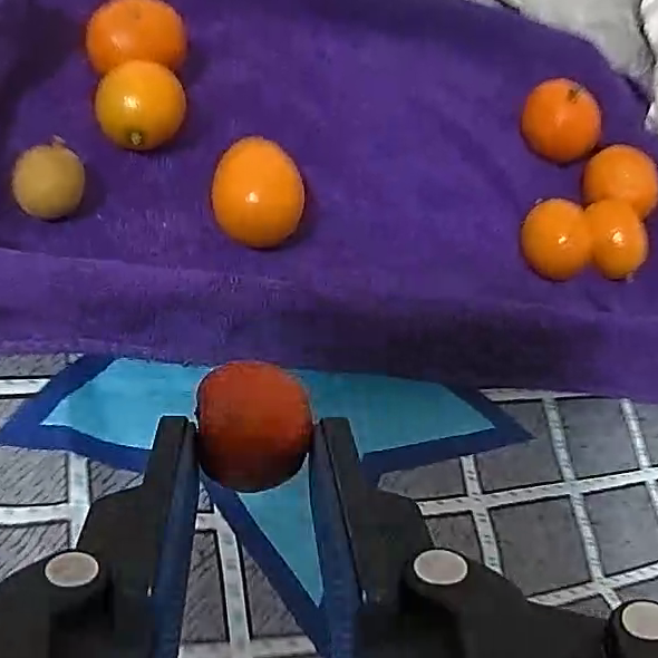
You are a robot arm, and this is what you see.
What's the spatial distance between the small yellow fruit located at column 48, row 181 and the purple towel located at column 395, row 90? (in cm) approx. 18.5 cm
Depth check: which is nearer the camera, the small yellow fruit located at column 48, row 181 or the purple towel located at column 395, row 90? the small yellow fruit
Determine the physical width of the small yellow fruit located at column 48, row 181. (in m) approx. 0.025 m
